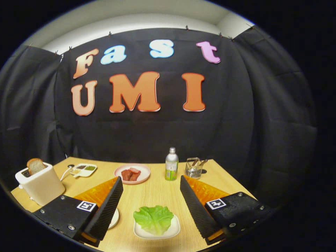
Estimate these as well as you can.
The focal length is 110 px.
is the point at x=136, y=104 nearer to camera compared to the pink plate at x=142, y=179 no
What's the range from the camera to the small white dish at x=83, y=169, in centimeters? 49.1 centimeters
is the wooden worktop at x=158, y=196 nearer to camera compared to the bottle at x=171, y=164 yes
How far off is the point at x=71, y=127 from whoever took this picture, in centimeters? 79.4 centimeters
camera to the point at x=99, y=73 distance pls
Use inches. 27.7 inches
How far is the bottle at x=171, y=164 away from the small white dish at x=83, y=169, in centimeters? 51.3 centimeters
